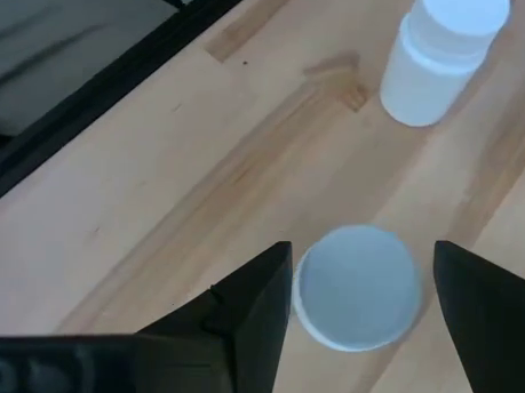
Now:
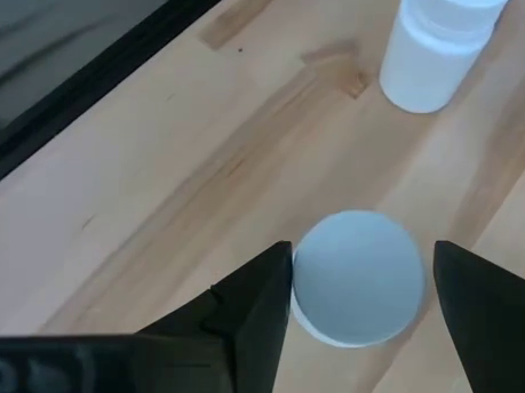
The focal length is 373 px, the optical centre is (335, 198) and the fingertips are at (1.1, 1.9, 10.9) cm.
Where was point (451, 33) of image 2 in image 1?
[447, 56]
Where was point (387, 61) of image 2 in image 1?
[387, 77]
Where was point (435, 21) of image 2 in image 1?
[432, 45]
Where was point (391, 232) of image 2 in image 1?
[388, 243]
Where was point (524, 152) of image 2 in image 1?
[516, 164]
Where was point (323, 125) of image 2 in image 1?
[324, 137]
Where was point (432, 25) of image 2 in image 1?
[430, 48]
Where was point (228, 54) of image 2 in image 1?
[233, 66]
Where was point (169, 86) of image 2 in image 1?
[176, 96]
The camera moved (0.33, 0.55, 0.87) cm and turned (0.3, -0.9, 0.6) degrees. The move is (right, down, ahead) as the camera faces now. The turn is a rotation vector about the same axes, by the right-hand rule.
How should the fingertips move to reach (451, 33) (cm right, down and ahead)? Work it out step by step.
Same point in image 1: (447, 56)
Lens distortion: small
Without the rotation = (447, 56) rotated by (-0.3, 0.9, -0.6) degrees = (452, 56)
Disparity in y = 56 - 33 = 23 px
Pixels from centre = 56 - 198 = -142 px
Depth = (focal length * move down - pixels from centre * move ahead) / disparity = (373 * 0.55 - (-142) * 0.87) / 23 = (205.15 - (-123.54)) / 23 = 328.69 / 23 = 14.3 cm
Right of the camera = (x - centre x) * depth / focal length = (451 - 335) * 14.3 / 373 = 4.4 cm
Down from the camera = (y - centre y) * depth / focal length = (33 - 198) * 14.3 / 373 = -6.3 cm
From the fingertips = (right, down, depth) - fingertips = (4.4, -6.3, 14.3) - (1.1, 1.9, 10.9) = (3.3, -8.2, 3.4) cm
Would the fingertips close on that exact spot? no
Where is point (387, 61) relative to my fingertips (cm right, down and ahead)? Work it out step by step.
Same point in image 1: (387, 77)
Lens distortion: small
Without the rotation = (387, 77) rotated by (-0.3, 0.9, -0.6) degrees = (392, 78)
Disparity in y = 78 - 61 = 17 px
Pixels from centre = 78 - 198 = -120 px
Depth = (focal length * move down - pixels from centre * move ahead) / disparity = (373 * 0.55 - (-120) * 0.87) / 17 = (205.15 - (-104.4)) / 17 = 309.55 / 17 = 18.2 cm
Right of the camera = (x - centre x) * depth / focal length = (387 - 335) * 18.2 / 373 = 2.5 cm
Down from the camera = (y - centre y) * depth / focal length = (61 - 198) * 18.2 / 373 = -6.7 cm
From the fingertips = (right, down, depth) - fingertips = (2.5, -6.7, 18.2) - (1.1, 1.9, 10.9) = (1.4, -8.6, 7.3) cm
Would the fingertips close on that exact spot? no
